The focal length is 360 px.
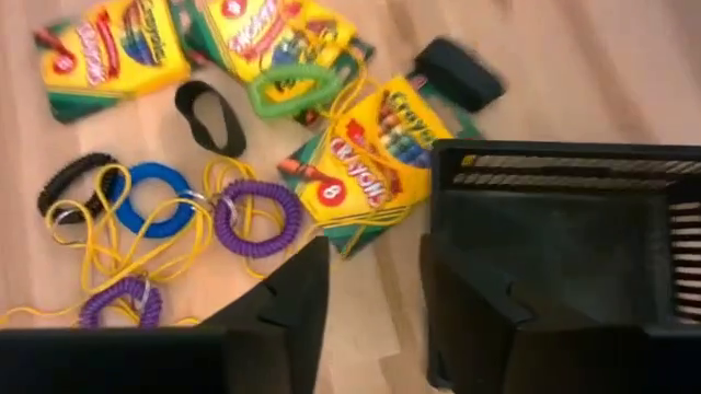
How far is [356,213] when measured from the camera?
213 millimetres

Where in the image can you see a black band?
(210, 116)

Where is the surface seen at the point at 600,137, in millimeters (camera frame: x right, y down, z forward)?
(156, -37, 219)

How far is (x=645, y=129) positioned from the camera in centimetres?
21.7

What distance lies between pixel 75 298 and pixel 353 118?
0.215 metres

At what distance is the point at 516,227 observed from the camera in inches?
8.40

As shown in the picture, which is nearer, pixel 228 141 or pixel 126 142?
pixel 228 141

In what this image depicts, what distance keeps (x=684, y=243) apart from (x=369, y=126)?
7.51 inches

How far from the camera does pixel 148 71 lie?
23.9 centimetres

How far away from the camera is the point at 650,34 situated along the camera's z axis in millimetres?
226

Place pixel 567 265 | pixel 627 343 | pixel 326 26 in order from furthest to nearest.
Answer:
pixel 326 26 > pixel 567 265 > pixel 627 343

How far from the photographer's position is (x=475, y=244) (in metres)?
0.214

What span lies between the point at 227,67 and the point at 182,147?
0.202ft

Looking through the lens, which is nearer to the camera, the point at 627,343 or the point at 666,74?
the point at 627,343

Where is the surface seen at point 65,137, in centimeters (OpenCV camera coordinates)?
(-20.1, -4.2, 24.9)

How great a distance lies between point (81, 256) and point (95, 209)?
35 mm

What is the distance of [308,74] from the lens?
218 mm

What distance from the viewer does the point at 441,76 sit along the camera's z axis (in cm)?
21.6
